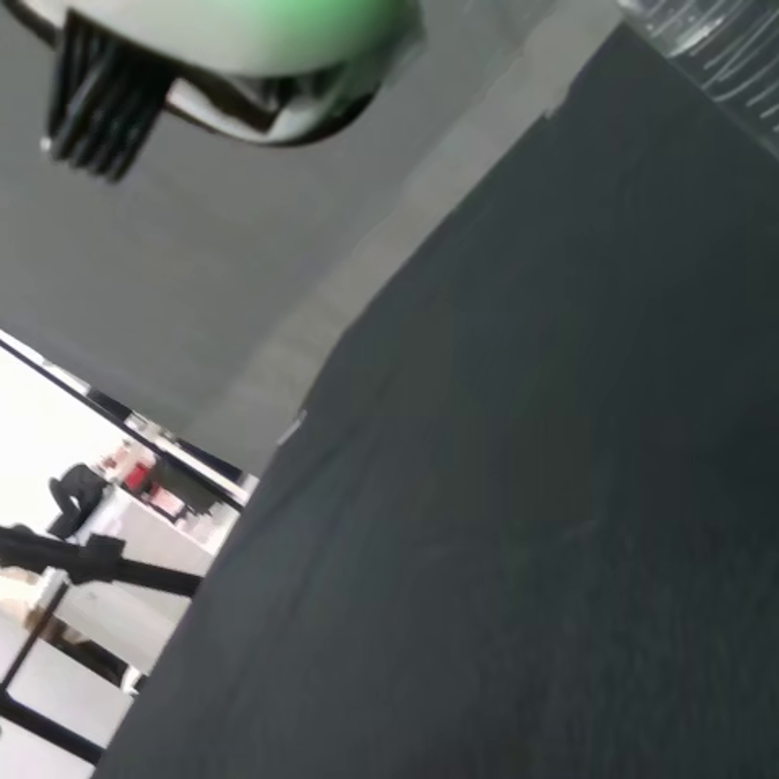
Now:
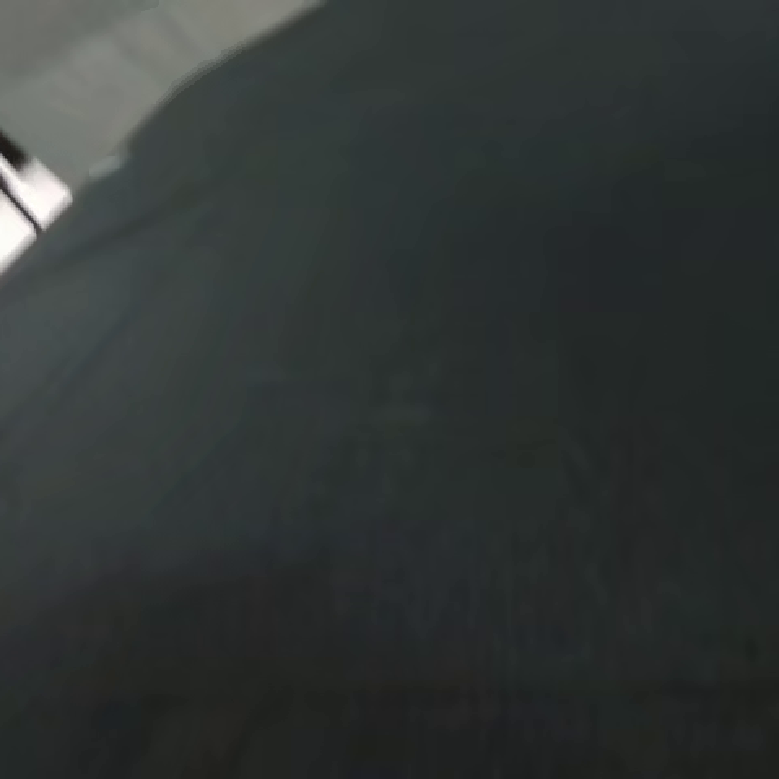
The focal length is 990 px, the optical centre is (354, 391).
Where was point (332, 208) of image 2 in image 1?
[481, 380]
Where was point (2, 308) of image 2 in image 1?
[225, 577]
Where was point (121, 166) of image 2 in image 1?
[300, 425]
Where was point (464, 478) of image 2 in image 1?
[656, 564]
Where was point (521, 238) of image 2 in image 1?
[655, 330]
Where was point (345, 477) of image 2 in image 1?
[542, 607]
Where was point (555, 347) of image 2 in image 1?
[713, 409]
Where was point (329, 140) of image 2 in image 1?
[467, 327]
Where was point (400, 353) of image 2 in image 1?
[568, 475]
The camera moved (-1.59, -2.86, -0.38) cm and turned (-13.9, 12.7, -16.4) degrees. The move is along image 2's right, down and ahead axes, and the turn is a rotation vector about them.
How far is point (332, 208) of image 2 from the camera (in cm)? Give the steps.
Same point in image 1: (481, 380)
Lens distortion: small
With the camera's turn undone = (481, 380) rotated by (13.9, -12.7, 16.4) degrees = (296, 143)
Parallax in y = 143 - 208 = -65 px
Pixels from centre = 143 - 391 = -248 px
Depth = (focal length * move down - pixels from centre * move ahead) / parallax = (990 * (-2.86) - (-248) * (-0.38)) / (-65) = (-2831.4 - 94.24) / (-65) = -2925.64 / (-65) = 45.0 cm
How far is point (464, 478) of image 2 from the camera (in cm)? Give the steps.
Same point in image 1: (656, 564)
Lens distortion: small
With the camera's turn undone = (656, 564) rotated by (13.9, -12.7, 16.4) degrees = (402, 366)
Parallax in y = 366 - 478 = -112 px
Pixels from centre = 366 - 391 = -25 px
Depth = (focal length * move down - pixels from centre * move ahead) / parallax = (990 * (-2.86) - (-25) * (-0.38)) / (-112) = (-2831.4 - 9.5) / (-112) = -2840.9 / (-112) = 25.4 cm
